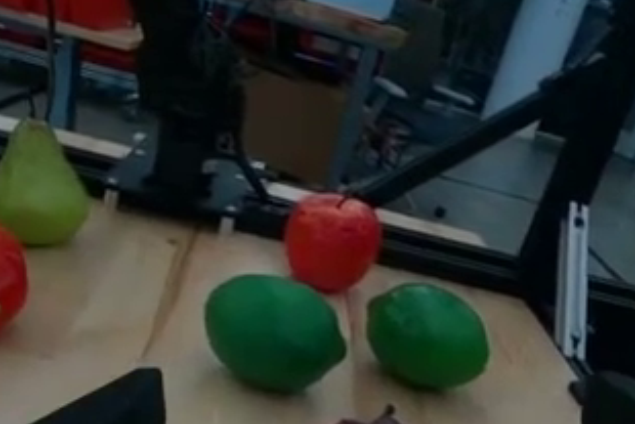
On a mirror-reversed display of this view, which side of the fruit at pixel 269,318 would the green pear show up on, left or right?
right
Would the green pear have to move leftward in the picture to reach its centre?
no
